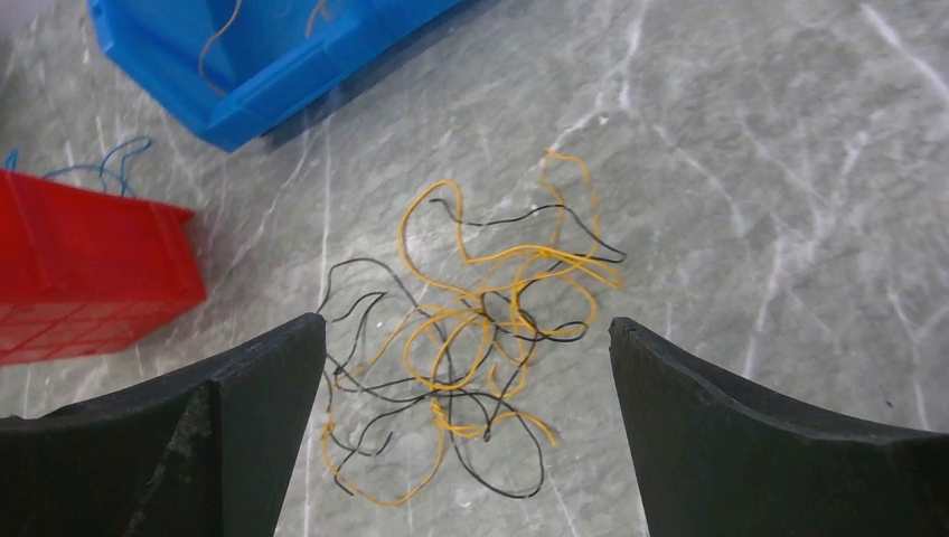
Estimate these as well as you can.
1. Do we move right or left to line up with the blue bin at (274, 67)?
Going by the photo, left.
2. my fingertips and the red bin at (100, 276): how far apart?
I estimate 27 cm.
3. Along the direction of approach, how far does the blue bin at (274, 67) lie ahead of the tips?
Roughly 23 cm ahead of the tips.
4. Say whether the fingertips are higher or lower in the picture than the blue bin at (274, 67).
In the picture, the fingertips appear lower than the blue bin at (274, 67).
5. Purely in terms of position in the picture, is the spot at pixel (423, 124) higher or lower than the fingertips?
In the picture, the spot at pixel (423, 124) appears higher than the fingertips.
